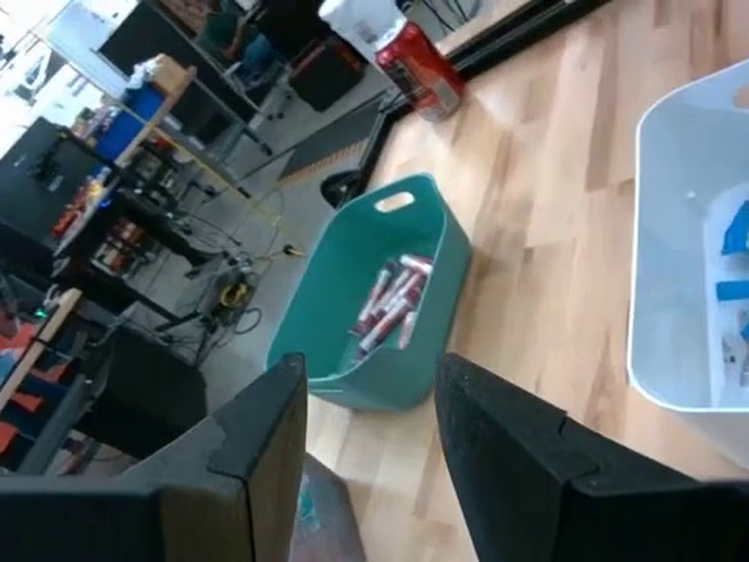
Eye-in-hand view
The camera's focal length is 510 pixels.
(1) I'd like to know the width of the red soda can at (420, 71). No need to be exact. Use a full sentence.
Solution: Side to side, the width of the red soda can at (420, 71) is about 6 cm.
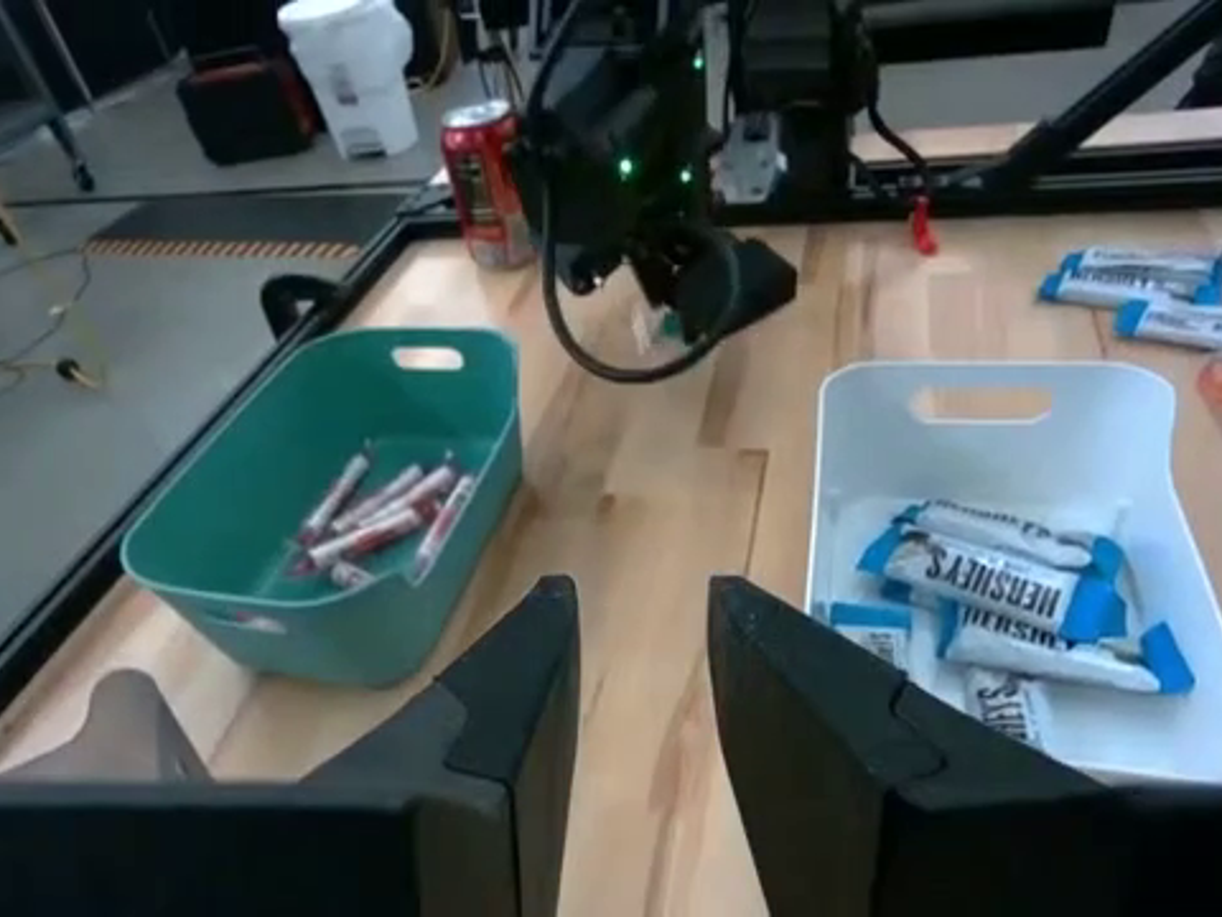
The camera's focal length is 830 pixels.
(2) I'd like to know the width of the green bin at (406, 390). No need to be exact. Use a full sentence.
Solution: Side to side, the width of the green bin at (406, 390) is about 22 cm.
